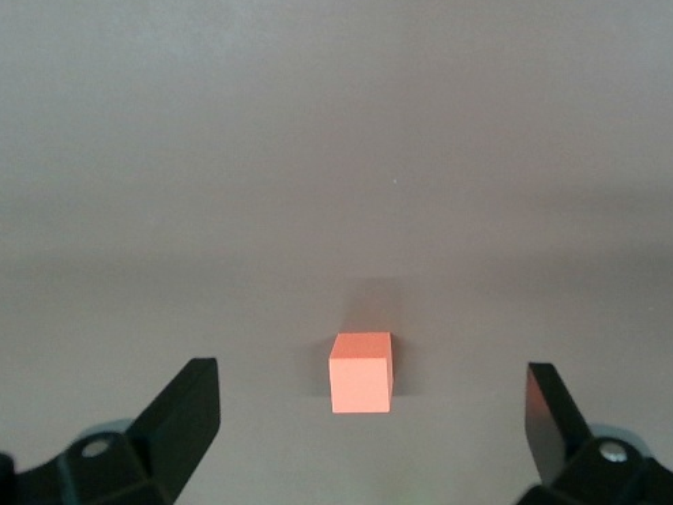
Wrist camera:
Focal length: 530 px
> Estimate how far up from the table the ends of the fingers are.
around 408 mm
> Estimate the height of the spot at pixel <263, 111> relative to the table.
around 0 mm
